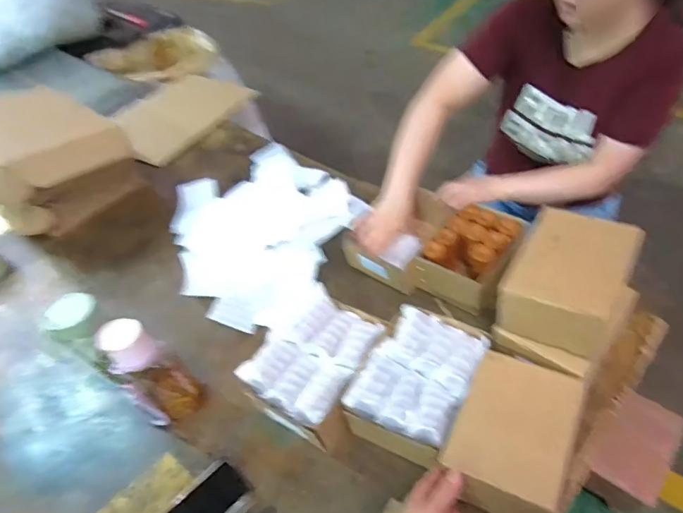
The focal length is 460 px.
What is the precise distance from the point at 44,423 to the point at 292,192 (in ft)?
2.079

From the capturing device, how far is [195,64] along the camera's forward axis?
2119mm

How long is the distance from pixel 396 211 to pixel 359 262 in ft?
0.403

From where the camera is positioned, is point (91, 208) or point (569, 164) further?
point (91, 208)

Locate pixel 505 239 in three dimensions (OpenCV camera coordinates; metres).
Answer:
(0.306, -0.030, 0.816)

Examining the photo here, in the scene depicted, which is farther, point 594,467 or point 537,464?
point 594,467

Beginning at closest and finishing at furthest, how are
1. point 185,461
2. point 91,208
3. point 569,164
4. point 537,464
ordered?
1. point 537,464
2. point 185,461
3. point 569,164
4. point 91,208

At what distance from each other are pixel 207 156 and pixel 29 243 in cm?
48.9

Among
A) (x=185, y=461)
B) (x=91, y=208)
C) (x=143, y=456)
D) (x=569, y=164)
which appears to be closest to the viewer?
(x=185, y=461)

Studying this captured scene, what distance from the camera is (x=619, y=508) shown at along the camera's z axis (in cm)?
115.2

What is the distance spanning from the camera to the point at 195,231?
103.0 centimetres

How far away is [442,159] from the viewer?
200.8 centimetres

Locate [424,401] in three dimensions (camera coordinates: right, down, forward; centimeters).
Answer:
(12.3, 21.1, 63.8)

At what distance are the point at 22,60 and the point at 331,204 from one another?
1711 millimetres

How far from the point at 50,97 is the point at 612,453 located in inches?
78.08

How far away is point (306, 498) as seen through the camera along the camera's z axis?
0.659m

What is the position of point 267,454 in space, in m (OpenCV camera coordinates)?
(-0.114, 0.317, 0.725)

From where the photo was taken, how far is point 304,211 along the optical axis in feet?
3.370

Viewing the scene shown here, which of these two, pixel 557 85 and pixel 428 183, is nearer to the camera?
pixel 557 85

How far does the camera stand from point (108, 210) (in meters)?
1.215

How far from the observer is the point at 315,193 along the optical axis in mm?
1059

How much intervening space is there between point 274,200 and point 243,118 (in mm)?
1326

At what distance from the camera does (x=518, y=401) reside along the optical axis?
574 millimetres
